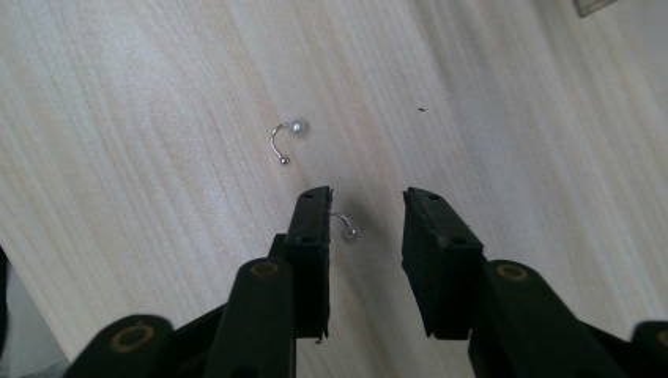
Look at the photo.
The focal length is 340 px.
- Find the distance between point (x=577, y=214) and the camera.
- Its depth is about 4.8 inches.
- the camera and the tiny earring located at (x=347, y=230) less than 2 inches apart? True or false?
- False
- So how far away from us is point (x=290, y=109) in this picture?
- It's 4.5 inches away.
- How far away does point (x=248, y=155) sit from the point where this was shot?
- It's roughly 4.6 inches from the lens.
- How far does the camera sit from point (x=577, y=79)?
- 4.6 inches, roughly.
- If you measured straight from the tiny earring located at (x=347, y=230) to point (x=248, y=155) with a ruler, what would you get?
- Just about 1.7 inches.
